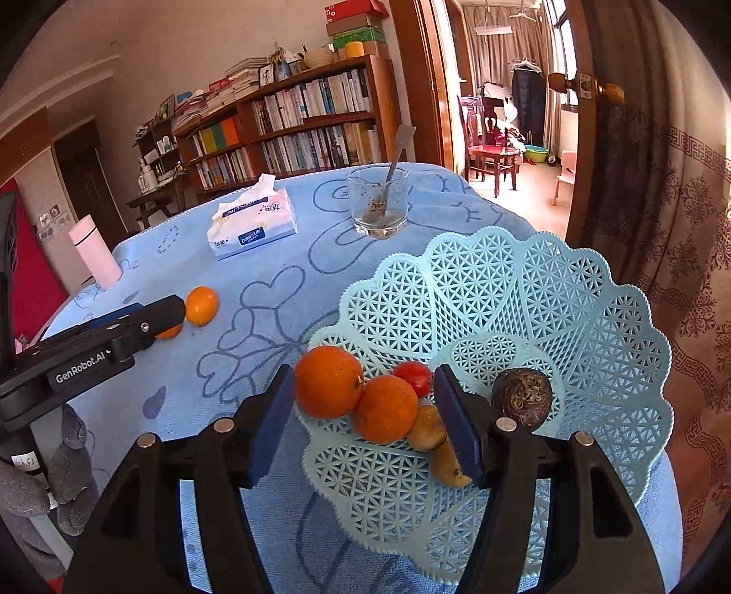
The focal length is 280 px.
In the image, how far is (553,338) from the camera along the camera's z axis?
164 millimetres

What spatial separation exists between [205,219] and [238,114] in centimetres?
120.9

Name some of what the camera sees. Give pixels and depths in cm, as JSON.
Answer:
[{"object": "pale-blue lattice plastic basket", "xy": [571, 319], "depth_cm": 15.5}]

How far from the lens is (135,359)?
0.25 metres

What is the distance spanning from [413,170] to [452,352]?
370 millimetres

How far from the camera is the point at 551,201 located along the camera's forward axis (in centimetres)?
208.6

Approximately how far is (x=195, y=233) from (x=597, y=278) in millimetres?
572

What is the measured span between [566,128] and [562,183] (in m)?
1.41

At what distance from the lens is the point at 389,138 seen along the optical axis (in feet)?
3.44

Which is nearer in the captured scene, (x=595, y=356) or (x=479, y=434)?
(x=479, y=434)

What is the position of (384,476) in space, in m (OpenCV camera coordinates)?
(0.012, 0.096, 0.130)

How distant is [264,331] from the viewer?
24.7cm

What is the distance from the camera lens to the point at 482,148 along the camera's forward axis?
87.92 inches

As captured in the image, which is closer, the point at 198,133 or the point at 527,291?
the point at 527,291

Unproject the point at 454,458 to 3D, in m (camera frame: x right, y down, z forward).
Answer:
(0.047, 0.081, 0.122)

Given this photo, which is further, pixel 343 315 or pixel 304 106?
pixel 304 106

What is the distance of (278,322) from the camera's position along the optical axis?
0.826 feet

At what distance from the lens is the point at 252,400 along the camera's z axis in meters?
0.09
